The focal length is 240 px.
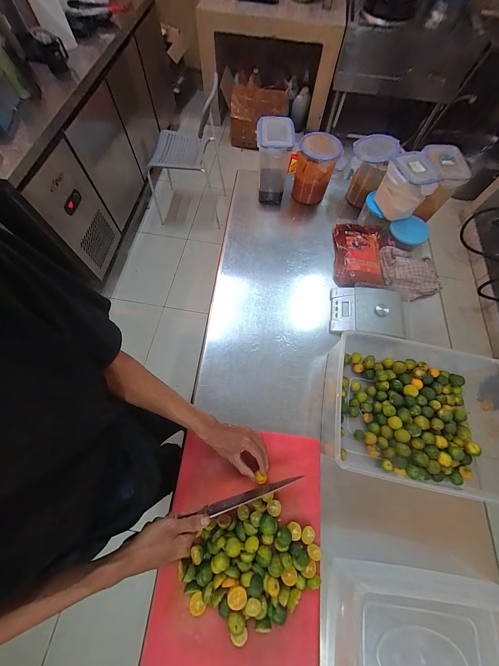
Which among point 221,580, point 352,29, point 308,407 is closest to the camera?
point 221,580

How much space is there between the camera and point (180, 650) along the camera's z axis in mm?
407

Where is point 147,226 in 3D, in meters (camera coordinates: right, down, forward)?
(-0.776, -0.806, 1.812)

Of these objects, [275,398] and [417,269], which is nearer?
[275,398]

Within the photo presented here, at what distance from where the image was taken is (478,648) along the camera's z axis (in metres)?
0.430

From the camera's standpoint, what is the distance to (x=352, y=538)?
567 mm

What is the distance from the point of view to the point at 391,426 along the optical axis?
0.547m

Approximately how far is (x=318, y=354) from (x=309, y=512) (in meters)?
0.350

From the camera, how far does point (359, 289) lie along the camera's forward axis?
670 mm

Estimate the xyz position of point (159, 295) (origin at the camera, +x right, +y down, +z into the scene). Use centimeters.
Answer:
(-74.1, -31.0, 195.9)

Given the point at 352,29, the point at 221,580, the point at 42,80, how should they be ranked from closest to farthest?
the point at 221,580 < the point at 42,80 < the point at 352,29

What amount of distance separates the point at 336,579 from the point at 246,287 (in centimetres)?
68.8

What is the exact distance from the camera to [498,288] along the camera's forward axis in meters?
1.483

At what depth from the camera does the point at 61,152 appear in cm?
113.4

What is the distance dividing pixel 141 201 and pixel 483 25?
2.466 m

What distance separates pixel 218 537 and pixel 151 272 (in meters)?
1.865

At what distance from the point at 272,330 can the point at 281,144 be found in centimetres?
53.0

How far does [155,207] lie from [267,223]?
1.332 m

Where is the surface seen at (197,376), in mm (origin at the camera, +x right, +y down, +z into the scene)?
(-132, 111, 610)

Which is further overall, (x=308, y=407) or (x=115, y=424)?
(x=308, y=407)

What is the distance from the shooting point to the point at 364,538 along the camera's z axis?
0.569m

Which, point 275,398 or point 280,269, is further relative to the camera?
point 280,269

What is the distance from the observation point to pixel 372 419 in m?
0.567
